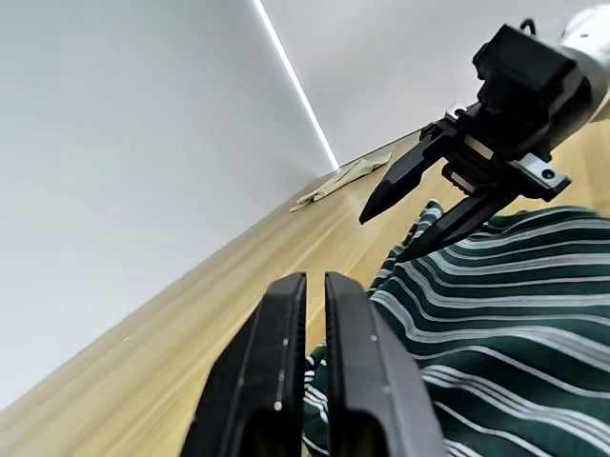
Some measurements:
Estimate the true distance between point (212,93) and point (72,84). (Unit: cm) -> The distance is about 33.9 cm.
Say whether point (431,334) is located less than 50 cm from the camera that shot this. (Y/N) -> Y.
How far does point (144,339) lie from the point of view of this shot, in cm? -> Maybe 47.2 cm.
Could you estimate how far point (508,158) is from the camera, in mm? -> That's 199 mm.
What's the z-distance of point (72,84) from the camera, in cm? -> Looks like 61.2 cm.
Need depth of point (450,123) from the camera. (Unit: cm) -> Depth: 22.6 cm.
